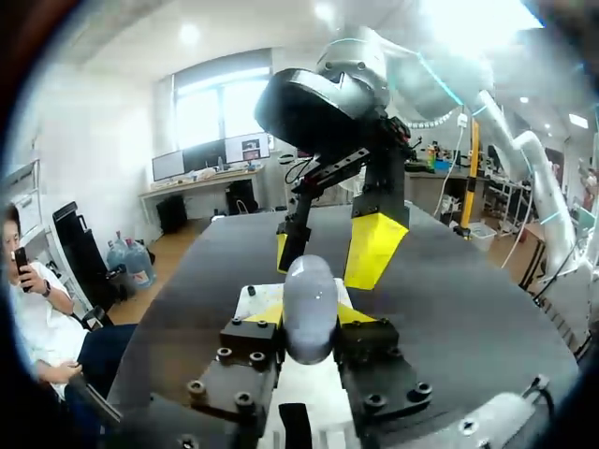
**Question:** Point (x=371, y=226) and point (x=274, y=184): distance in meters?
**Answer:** About 2.47 meters

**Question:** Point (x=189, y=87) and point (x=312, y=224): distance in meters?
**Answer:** About 3.18 meters

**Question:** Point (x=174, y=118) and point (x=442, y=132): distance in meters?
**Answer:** About 4.11 meters

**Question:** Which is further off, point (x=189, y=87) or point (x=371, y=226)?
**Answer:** Point (x=189, y=87)

